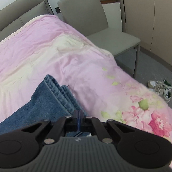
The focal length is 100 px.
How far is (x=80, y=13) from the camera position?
0.656m

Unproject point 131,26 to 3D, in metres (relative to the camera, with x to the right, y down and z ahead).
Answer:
(0.633, -0.805, 1.072)

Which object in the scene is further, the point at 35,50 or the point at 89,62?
the point at 35,50

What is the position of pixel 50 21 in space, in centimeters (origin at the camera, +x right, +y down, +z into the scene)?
(-23.5, -44.6, 54.0)

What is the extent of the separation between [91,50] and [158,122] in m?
0.409

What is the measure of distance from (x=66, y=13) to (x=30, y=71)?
56.0 cm

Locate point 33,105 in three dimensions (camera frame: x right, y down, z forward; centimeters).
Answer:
(-15.7, 5.7, 26.2)

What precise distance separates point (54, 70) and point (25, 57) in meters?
0.280

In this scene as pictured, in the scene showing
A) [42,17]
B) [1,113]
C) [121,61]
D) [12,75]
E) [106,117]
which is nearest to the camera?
[106,117]

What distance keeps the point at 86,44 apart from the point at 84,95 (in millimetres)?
335

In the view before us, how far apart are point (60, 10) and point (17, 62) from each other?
0.511m

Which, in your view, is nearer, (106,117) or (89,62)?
(106,117)

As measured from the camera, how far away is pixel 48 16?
57.0cm

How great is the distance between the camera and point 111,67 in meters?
0.348

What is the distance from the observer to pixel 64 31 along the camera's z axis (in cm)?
52.6

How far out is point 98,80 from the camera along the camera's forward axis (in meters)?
0.285

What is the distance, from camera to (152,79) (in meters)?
1.027

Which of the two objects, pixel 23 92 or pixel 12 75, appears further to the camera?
pixel 12 75

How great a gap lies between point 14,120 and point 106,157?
336 millimetres

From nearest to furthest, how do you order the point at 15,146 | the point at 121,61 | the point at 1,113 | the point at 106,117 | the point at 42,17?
the point at 15,146
the point at 106,117
the point at 1,113
the point at 42,17
the point at 121,61

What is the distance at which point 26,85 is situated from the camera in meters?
0.336

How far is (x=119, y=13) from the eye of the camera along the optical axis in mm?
947

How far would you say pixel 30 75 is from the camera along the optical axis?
1.204 feet
